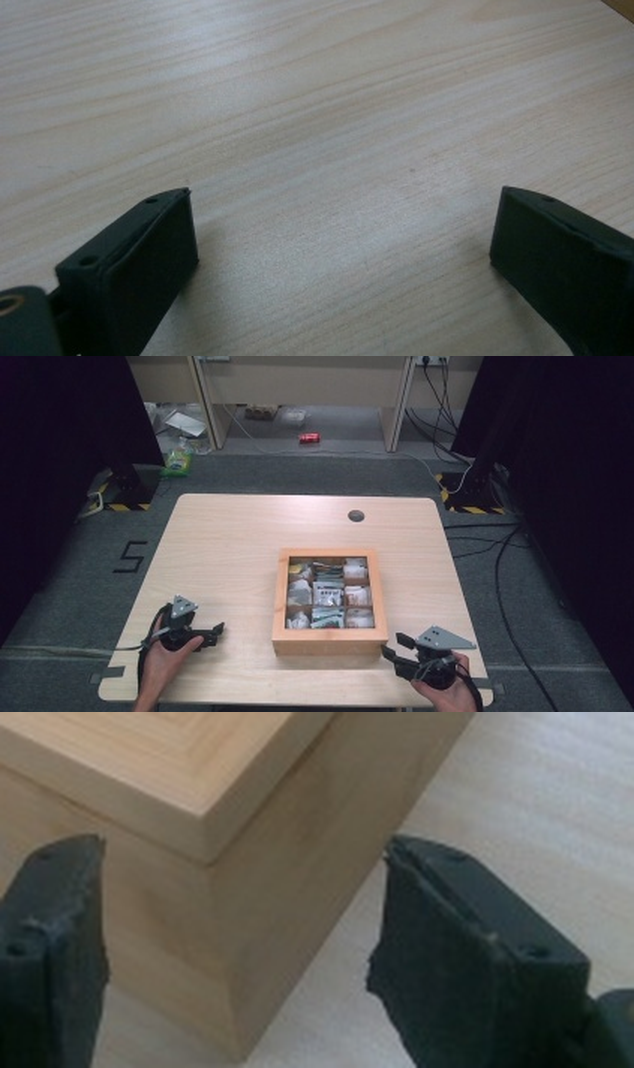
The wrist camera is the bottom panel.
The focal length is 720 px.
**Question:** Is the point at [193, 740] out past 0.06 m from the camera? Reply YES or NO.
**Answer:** YES

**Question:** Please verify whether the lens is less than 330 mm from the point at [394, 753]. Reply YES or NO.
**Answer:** YES

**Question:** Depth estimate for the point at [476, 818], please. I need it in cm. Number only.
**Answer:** 20.8

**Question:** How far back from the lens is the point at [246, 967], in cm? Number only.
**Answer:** 14.1

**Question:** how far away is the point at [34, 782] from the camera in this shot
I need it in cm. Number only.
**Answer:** 10.9

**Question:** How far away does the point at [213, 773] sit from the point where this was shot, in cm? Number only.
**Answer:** 10.0

